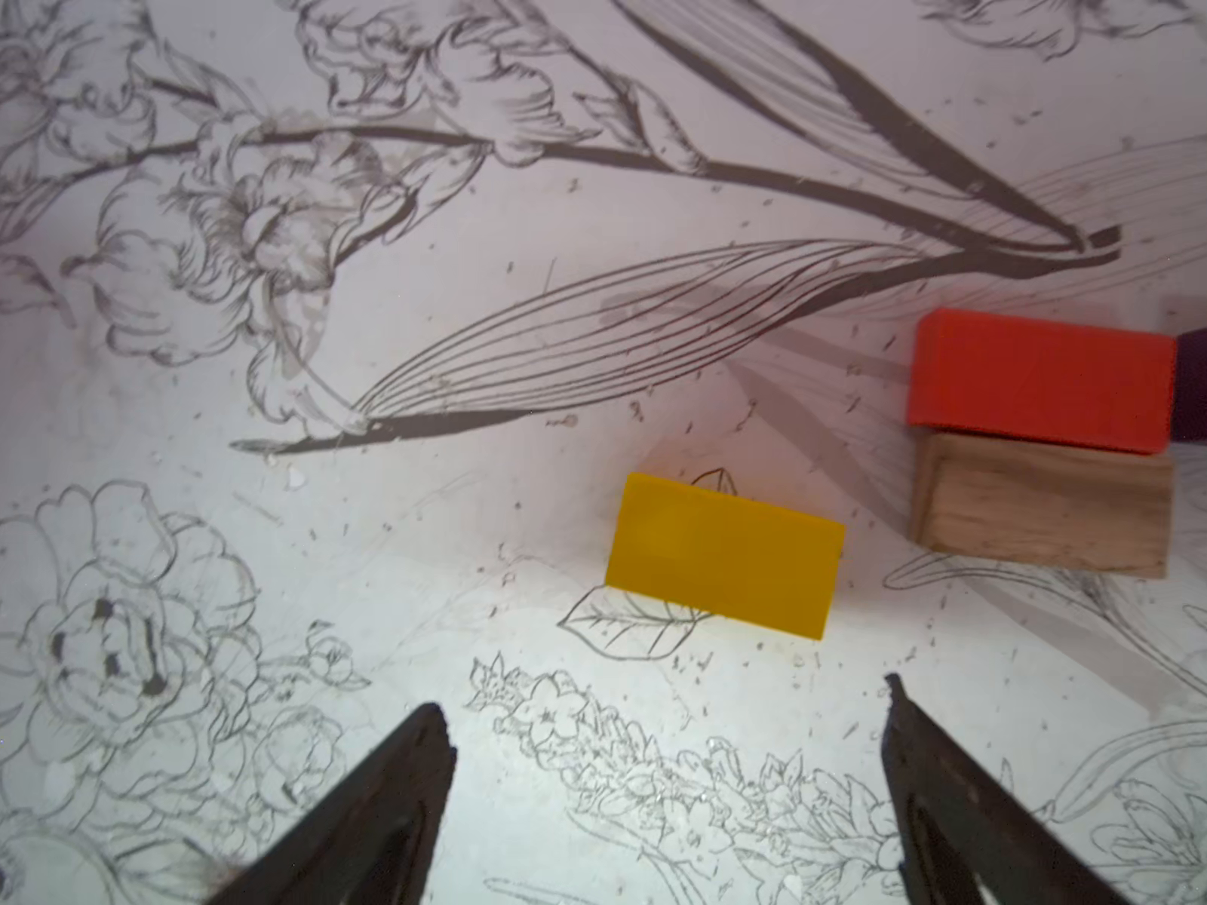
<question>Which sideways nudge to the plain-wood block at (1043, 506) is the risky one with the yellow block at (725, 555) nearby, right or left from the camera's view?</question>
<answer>Left.</answer>
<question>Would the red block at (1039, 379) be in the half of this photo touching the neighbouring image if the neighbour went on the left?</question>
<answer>No.</answer>
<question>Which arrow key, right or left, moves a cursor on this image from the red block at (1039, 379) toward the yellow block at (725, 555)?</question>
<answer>Left.</answer>
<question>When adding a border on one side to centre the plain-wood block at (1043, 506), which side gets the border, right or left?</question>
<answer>Right.</answer>
